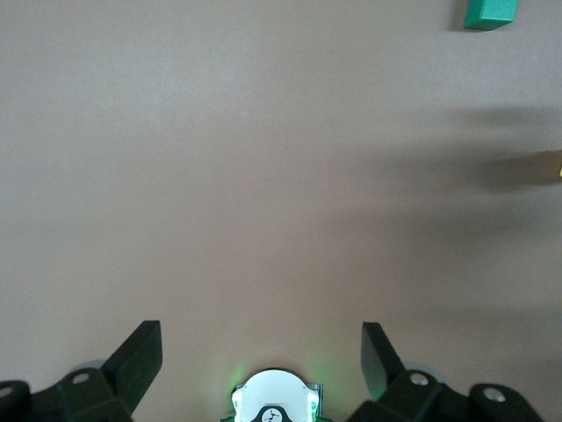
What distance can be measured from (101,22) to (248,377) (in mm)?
738

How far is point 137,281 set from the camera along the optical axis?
0.69 m

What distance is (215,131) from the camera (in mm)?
600

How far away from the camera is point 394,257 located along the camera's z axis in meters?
0.65

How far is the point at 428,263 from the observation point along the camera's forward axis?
2.147 ft

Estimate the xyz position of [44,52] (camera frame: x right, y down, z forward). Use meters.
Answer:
(-0.406, -0.275, 0.573)

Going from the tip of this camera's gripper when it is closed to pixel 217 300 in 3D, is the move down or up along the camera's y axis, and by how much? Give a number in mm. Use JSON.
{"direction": "down", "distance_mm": 112}

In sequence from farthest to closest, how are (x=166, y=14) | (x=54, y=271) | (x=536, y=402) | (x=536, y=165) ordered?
(x=536, y=402)
(x=54, y=271)
(x=536, y=165)
(x=166, y=14)

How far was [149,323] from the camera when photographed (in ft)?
0.47

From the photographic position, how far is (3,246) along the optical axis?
68.0 centimetres

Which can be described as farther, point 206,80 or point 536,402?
point 536,402

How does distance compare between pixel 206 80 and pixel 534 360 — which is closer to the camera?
pixel 206 80

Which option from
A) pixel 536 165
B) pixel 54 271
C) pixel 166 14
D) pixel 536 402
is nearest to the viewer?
pixel 166 14

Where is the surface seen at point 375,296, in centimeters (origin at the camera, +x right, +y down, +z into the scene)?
(18.3, 16.4, 67.9)

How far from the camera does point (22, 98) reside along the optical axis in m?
0.60

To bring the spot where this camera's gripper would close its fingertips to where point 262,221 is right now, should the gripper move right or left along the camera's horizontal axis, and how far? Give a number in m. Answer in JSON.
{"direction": "left", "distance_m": 0.030}

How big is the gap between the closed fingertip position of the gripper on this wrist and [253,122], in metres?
0.48

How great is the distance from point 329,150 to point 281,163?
0.09 m

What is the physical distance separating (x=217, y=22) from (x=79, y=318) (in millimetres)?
651

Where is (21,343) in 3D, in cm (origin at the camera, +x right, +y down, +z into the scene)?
(-57.9, 28.4, 74.6)

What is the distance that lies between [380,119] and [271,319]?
443 millimetres

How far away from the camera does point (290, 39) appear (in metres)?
0.55

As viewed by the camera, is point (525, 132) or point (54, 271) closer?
point (525, 132)

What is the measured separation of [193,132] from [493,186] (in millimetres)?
545

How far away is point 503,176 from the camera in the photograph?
0.60m

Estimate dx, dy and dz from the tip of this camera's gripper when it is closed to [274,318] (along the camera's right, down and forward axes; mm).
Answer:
(-9, 152, 538)

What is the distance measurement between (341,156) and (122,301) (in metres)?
0.53
